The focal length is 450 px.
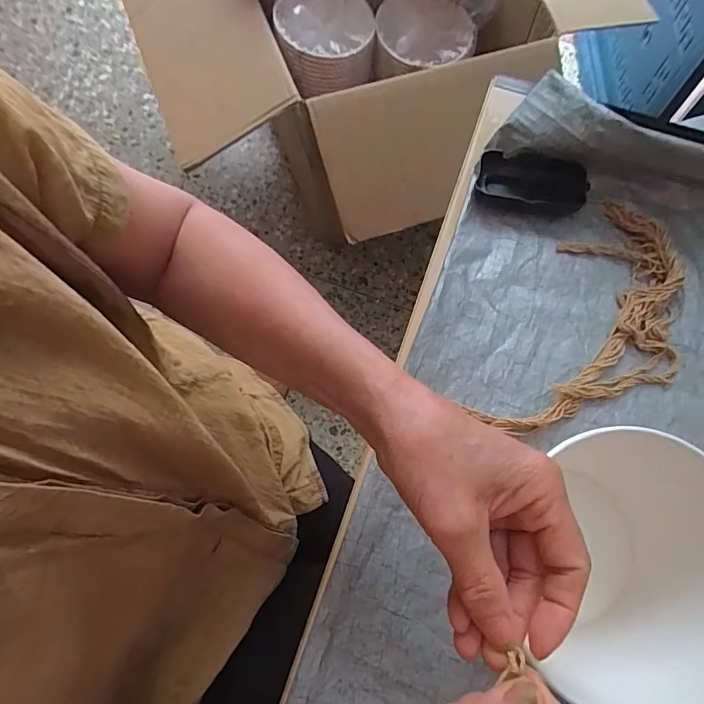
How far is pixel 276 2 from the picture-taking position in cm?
81.4

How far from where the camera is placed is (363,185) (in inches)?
31.77

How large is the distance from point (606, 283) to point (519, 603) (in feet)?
1.15

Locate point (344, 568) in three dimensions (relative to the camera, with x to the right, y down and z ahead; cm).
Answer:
(-0.5, 18.4, 36.8)

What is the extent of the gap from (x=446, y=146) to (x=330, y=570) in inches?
27.45

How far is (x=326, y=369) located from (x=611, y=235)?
1.222 feet

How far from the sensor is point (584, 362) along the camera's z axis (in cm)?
41.7

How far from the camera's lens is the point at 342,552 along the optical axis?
372mm

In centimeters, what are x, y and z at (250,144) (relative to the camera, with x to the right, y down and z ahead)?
(-24.7, -51.2, 121.2)

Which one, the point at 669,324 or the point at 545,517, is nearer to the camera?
the point at 545,517

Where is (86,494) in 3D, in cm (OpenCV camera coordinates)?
(-12.5, 6.9, 22.2)

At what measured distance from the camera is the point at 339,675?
348 millimetres

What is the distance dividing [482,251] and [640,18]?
0.80 m

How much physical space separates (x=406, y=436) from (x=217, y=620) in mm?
262

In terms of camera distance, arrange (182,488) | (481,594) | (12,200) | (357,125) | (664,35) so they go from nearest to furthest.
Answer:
(481,594)
(12,200)
(182,488)
(357,125)
(664,35)

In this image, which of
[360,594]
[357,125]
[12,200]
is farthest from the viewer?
[357,125]

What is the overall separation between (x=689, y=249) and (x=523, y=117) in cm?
22.1

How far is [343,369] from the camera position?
0.820 ft

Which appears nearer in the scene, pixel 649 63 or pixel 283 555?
pixel 283 555

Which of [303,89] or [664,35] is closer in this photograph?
[303,89]

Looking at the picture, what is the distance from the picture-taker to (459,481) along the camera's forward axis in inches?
7.98

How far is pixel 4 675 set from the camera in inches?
7.82

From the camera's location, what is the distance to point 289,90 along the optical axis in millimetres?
744
